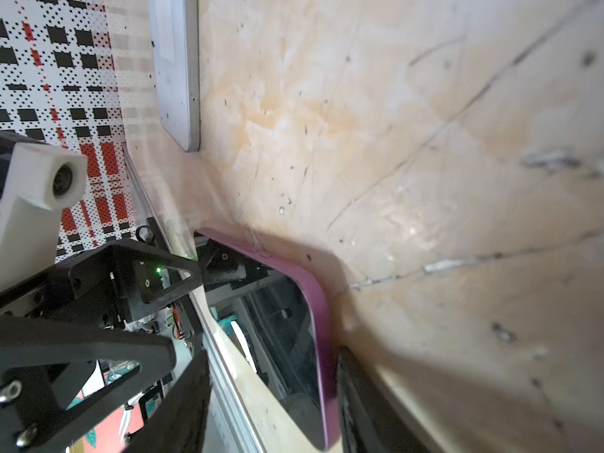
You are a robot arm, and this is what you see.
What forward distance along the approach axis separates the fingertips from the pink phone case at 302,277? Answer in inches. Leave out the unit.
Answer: 0.6
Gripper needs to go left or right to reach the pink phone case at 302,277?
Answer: right
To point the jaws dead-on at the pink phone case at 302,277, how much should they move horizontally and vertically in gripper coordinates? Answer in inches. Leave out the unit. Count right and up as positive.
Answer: (0.6, 1.0)
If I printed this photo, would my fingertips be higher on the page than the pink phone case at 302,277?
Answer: no
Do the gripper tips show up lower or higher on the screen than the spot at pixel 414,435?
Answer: higher
